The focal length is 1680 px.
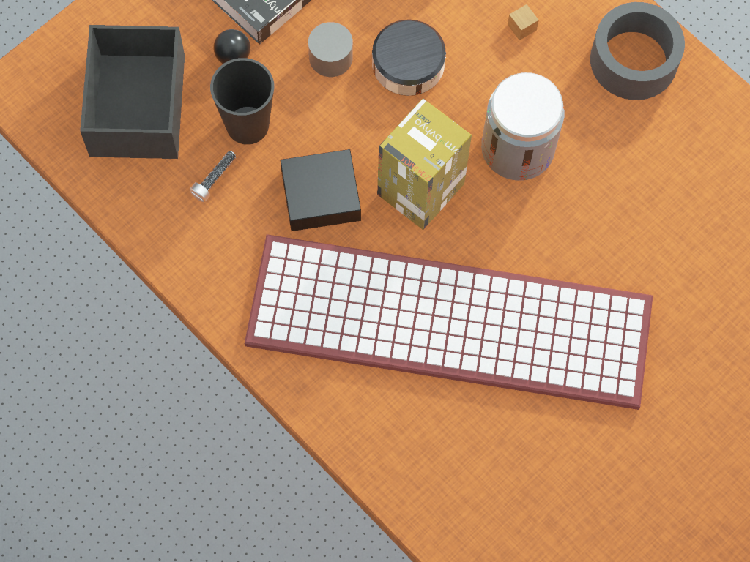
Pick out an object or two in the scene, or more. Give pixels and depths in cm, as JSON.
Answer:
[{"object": "jar", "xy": [522, 126], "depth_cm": 180.5}, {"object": "keyboard", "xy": [451, 321], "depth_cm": 183.3}]

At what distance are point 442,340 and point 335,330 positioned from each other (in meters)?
0.118

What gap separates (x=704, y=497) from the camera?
178.6 centimetres

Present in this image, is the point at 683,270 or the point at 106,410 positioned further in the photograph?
the point at 106,410

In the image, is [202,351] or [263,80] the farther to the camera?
[202,351]

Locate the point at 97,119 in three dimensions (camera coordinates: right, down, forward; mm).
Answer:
(-319, -186, 1927)

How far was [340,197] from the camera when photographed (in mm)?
1865

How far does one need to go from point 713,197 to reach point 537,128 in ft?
0.797

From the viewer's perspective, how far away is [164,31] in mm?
1898

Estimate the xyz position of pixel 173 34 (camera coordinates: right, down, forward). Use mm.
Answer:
(-228, -281, 1904)

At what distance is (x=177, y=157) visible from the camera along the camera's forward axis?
1911mm

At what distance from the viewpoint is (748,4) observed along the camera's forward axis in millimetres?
2897

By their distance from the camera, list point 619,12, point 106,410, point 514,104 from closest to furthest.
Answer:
1. point 514,104
2. point 619,12
3. point 106,410

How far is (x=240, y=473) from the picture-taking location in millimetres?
2603

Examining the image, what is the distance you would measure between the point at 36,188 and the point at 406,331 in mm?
1126

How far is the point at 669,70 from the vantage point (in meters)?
1.907

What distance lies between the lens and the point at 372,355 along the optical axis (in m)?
1.822

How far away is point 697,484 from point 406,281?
1.254ft
